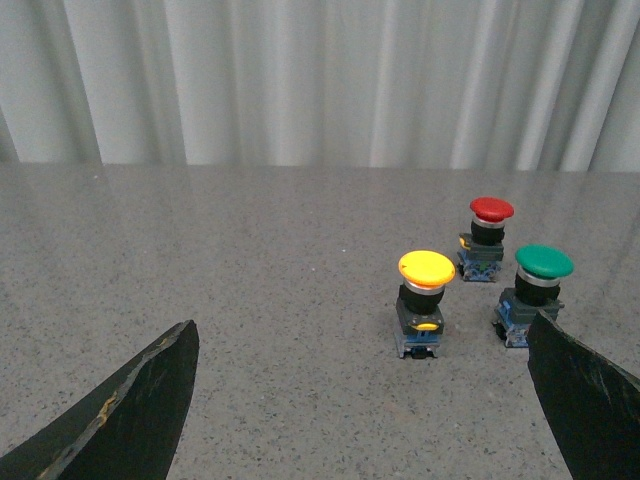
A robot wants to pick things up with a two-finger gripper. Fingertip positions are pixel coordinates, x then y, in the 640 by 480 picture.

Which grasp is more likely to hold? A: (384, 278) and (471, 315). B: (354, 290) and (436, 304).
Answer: A

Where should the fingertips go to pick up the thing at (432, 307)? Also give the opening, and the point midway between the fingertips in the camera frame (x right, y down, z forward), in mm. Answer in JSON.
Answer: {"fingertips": [[380, 292], [463, 307]], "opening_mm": 60, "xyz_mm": [73, 39, 290]}

